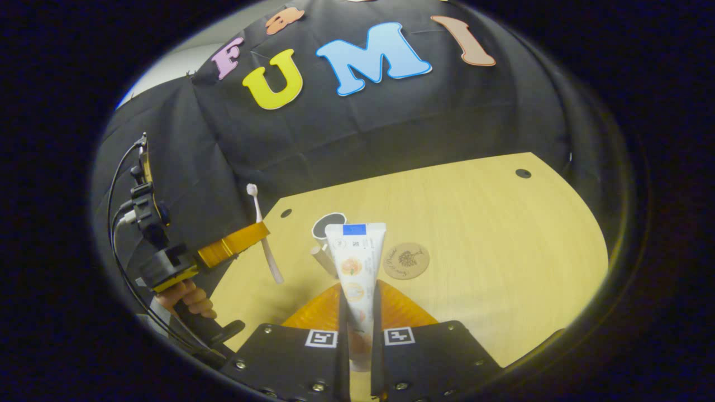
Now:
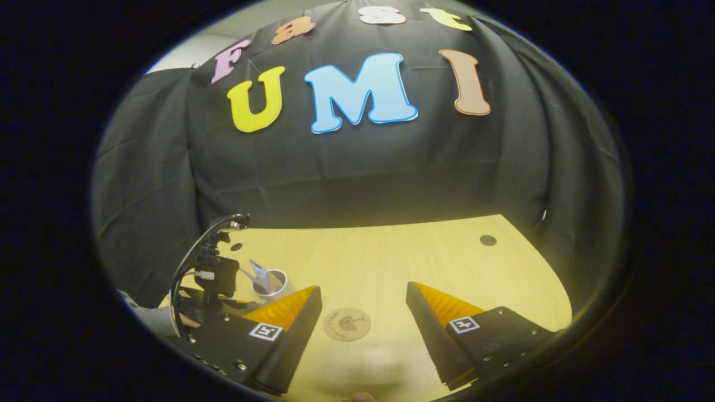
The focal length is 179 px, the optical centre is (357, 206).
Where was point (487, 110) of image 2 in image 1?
[492, 62]
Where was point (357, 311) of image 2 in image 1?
[414, 245]
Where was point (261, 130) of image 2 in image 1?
[288, 104]
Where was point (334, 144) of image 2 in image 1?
[362, 101]
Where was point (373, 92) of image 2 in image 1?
[386, 55]
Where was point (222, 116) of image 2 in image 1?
[244, 102]
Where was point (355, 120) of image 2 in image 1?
[377, 79]
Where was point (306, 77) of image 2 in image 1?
[318, 52]
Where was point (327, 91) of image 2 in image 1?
[343, 60]
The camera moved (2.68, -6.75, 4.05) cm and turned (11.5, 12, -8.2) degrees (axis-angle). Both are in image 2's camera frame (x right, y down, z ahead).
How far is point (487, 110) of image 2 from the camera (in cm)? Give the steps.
Match in image 1: (492, 62)
Lens distortion: too large to triangulate
Depth ≈ 36.6 cm
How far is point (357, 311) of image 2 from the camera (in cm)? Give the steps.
Match in image 1: (414, 245)
Lens distortion: too large to triangulate
Depth ≈ 29.2 cm
